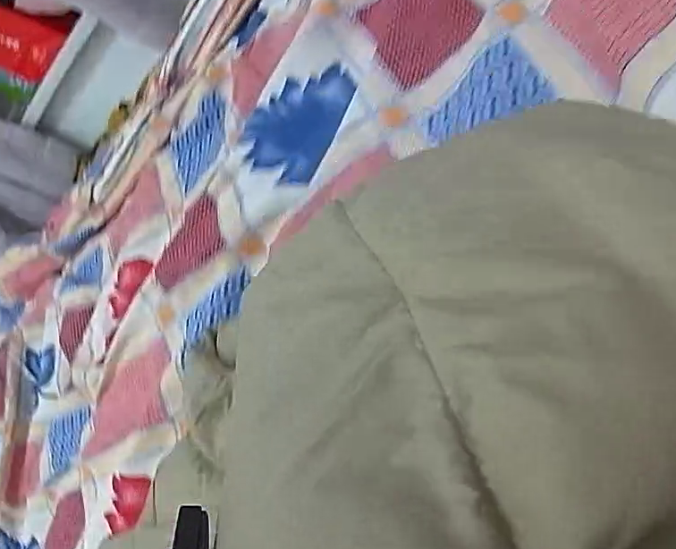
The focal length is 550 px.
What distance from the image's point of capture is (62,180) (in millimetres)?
1070

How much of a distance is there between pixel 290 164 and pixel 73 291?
1.290 feet

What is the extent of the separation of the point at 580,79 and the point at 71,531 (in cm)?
63.8

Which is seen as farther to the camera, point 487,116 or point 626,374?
point 487,116

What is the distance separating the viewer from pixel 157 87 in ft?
2.196

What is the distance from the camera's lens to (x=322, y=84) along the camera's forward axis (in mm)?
470

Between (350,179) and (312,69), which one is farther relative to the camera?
(312,69)

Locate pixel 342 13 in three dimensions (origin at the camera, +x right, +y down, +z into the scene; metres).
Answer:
(0.015, -0.245, 0.476)

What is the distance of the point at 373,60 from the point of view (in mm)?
431

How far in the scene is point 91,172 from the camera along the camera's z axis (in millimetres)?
765

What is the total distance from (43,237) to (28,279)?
7.7 cm

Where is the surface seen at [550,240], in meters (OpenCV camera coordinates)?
(0.040, -0.008, 0.099)

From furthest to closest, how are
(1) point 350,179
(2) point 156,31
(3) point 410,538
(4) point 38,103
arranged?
(4) point 38,103, (2) point 156,31, (1) point 350,179, (3) point 410,538

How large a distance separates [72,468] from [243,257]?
33.5 centimetres

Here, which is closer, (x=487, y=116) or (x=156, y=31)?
(x=487, y=116)

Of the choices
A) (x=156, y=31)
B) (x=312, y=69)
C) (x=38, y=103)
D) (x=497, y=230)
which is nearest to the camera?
(x=497, y=230)

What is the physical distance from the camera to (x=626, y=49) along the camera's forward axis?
0.873 feet

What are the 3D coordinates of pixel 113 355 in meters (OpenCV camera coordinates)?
(-0.244, 0.084, 0.560)

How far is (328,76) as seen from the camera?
470 mm

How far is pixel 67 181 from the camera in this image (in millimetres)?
1080

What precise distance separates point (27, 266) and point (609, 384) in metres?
0.911

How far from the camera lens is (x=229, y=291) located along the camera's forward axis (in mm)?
473

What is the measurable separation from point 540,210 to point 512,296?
0.019m
